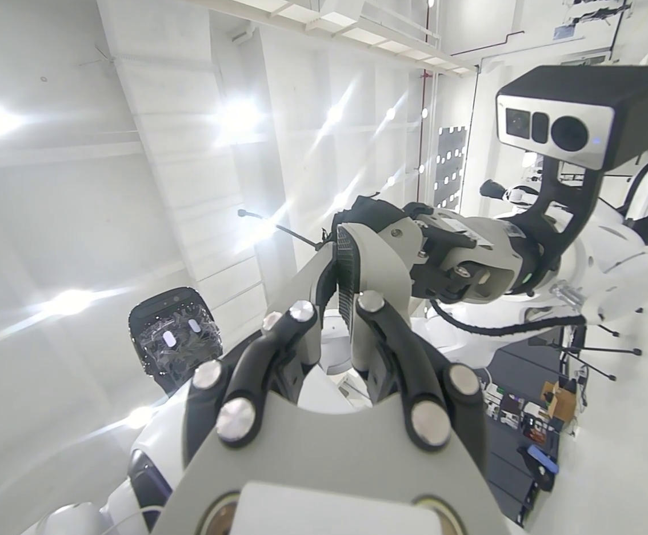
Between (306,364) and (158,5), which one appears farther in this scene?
(158,5)

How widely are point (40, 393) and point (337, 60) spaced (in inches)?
287.70

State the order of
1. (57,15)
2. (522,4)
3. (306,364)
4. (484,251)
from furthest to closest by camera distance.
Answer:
(522,4) → (57,15) → (484,251) → (306,364)

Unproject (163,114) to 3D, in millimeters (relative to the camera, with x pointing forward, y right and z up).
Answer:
(3758, -2441, 2354)

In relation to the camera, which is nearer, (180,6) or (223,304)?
(180,6)

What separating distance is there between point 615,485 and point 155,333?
341.7 centimetres

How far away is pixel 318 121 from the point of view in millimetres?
5112

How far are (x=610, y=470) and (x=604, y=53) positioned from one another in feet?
21.662

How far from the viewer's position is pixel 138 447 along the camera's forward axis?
0.400m

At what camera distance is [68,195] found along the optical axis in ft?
11.620

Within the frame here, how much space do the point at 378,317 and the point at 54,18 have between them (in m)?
5.338

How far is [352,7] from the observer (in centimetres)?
390.0

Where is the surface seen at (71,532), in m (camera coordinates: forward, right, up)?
(0.339, -0.290, -0.302)

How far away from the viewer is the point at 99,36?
322.6cm

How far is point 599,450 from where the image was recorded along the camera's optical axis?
98.23 inches

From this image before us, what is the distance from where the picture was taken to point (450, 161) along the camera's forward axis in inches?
274.52

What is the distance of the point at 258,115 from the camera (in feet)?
15.126
